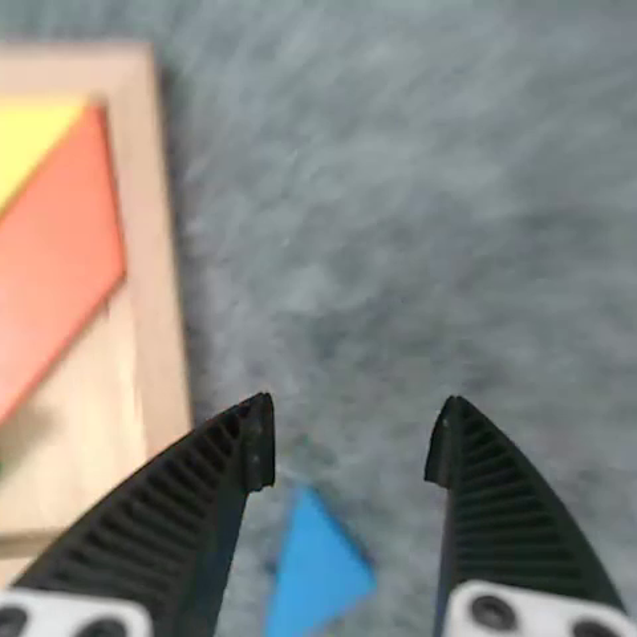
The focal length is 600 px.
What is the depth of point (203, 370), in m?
0.141
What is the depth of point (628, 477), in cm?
16.0
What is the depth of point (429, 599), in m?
0.161
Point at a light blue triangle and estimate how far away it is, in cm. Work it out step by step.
Pixel: (316, 571)
Edge pixels: (278, 559), (375, 583)
Size in the image = √((375 − 278)² + (583 − 559)²) = 100 px
True size ≈ 2.6 cm
Distance = focal length × true size ÷ size in the image = 600 × 2.6 ÷ 100 = 15.6 cm
